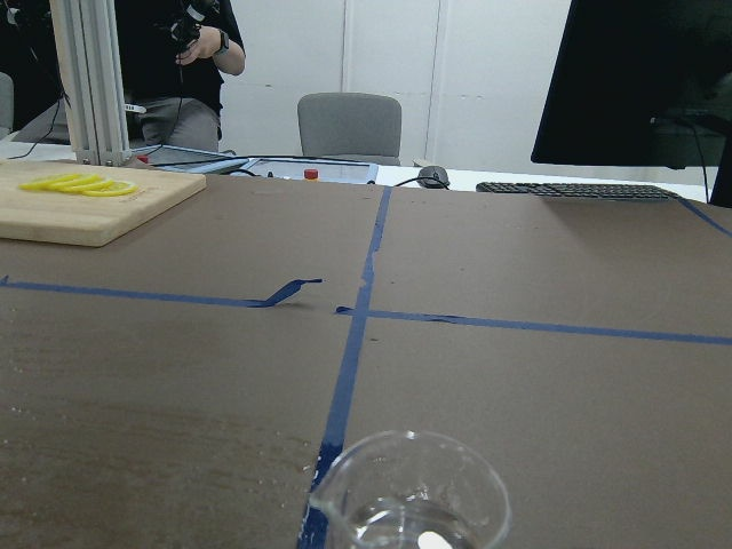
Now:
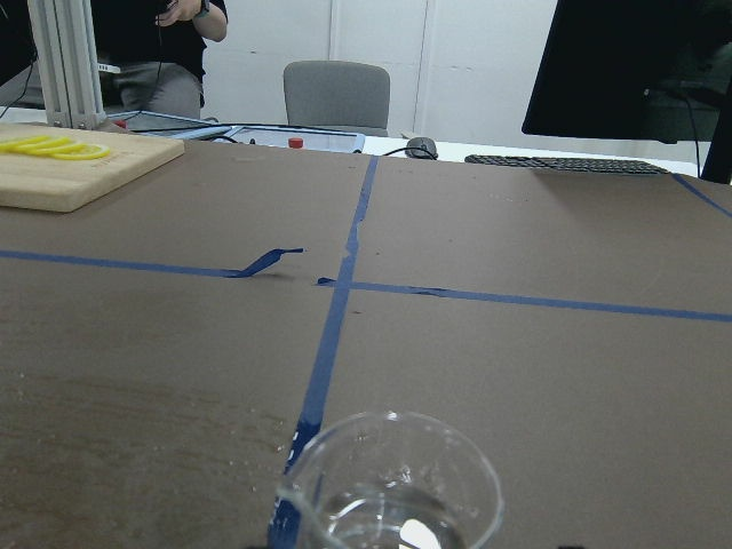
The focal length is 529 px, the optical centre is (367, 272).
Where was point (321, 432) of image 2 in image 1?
[345, 452]
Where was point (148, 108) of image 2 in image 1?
[168, 142]
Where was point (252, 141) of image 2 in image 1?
[269, 174]
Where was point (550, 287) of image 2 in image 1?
[560, 313]
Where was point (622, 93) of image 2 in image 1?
[628, 121]
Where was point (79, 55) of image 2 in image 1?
[108, 96]
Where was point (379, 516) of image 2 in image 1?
[400, 528]
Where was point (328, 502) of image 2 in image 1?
[354, 514]
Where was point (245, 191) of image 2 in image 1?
[265, 223]
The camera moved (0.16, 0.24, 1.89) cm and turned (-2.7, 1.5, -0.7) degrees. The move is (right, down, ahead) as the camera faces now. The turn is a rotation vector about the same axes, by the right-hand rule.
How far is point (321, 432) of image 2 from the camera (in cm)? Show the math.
Same point in image 1: (345, 452)
Lens distortion: small
With the camera's turn undone = (345, 452) rotated by (2.7, -1.5, 0.7) degrees = (330, 424)
Parallax in x = 330 - 321 = 9 px, too small to triangulate
Estimated depth ≈ 23.0 cm
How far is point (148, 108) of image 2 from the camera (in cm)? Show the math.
Same point in image 1: (168, 142)
Lens distortion: small
With the camera's turn undone = (168, 142) rotated by (2.7, -1.5, 0.7) degrees = (151, 111)
Parallax in x = 151 - 148 = 3 px, too small to triangulate
Estimated depth ≈ 147.1 cm
